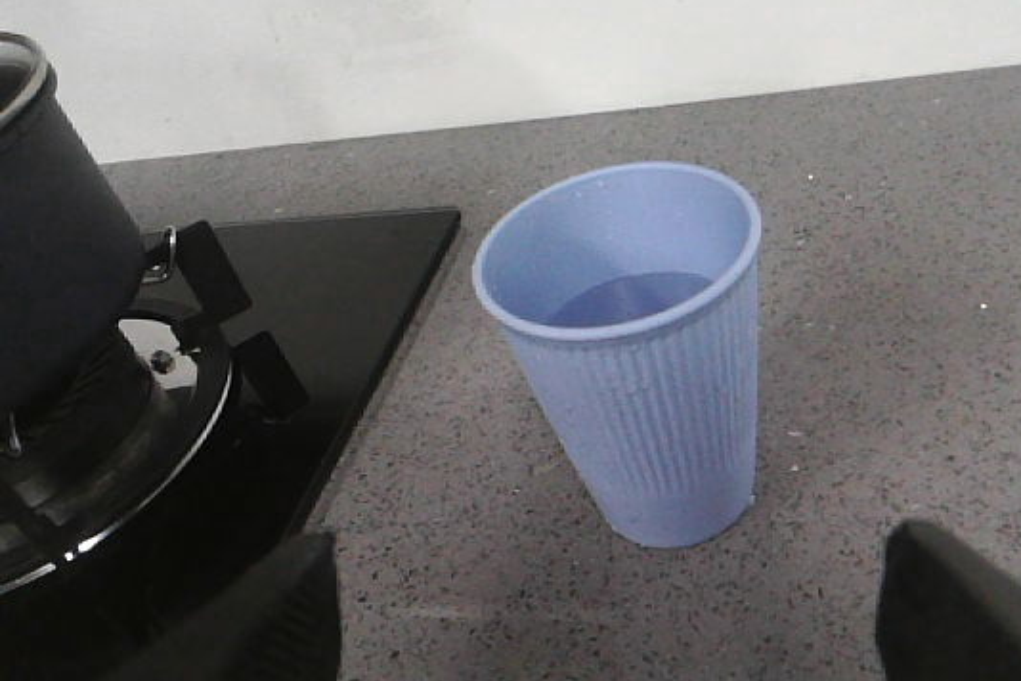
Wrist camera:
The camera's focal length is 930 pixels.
1. Along the viewing direction, how far away is the light blue ribbed cup at (618,278)? No need to be exact.
Maybe 311 mm.
2. Looking at the light blue ribbed cup at (618,278), how wide is it? No need to be exact.
Roughly 70 mm.
3. Tell me the actual length of the light blue ribbed cup at (618,278). No need to be exact.
That's around 116 mm.
